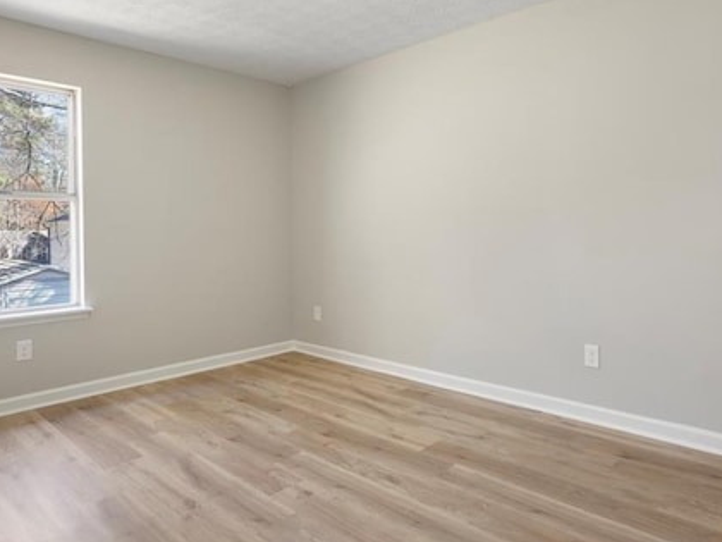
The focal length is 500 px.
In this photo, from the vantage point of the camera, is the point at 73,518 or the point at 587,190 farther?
the point at 587,190

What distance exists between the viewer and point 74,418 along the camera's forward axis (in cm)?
324

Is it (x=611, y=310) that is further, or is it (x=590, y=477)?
(x=611, y=310)

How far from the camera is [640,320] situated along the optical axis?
8.55 ft

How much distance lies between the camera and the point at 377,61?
154 inches

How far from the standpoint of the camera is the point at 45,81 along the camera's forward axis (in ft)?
11.3

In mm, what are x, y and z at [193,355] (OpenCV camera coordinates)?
(-1336, 673, 4232)

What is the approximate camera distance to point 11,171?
344 cm

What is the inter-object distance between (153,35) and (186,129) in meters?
0.75

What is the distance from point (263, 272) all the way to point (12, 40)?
2.38 meters

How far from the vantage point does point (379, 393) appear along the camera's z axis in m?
3.52

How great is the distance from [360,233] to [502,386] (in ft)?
5.57

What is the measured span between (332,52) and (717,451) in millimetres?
3554

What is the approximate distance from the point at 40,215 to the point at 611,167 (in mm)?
3662

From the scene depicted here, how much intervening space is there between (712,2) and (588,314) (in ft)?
5.61

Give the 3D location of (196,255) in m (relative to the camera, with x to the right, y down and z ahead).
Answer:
(-1.32, -0.14, 4.22)

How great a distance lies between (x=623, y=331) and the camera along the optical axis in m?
2.67

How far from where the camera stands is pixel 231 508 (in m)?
2.12

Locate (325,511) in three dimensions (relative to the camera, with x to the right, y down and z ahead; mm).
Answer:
(-131, 959, 2066)

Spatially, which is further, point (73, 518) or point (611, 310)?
point (611, 310)

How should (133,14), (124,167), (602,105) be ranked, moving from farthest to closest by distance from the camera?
(124,167) → (133,14) → (602,105)

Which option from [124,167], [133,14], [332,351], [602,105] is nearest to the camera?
[602,105]

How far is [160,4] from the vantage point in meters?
3.04
